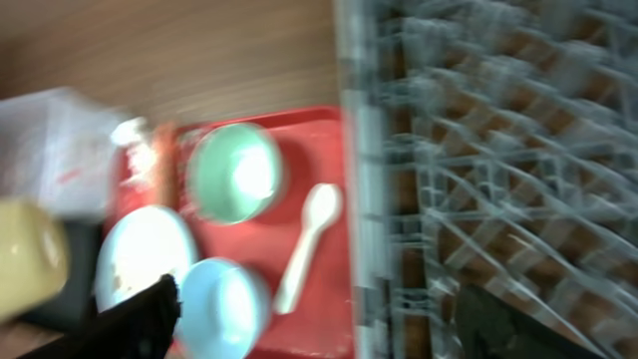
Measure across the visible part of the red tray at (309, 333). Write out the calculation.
Real size ~ 20.7 cm
Opposite edges: (258, 115), (266, 282)
Apparent size = sqrt((266 - 258)**2 + (282 - 115)**2) = 167 px
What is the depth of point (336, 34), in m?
0.40
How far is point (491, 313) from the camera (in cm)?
7.6
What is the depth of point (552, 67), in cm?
29.2
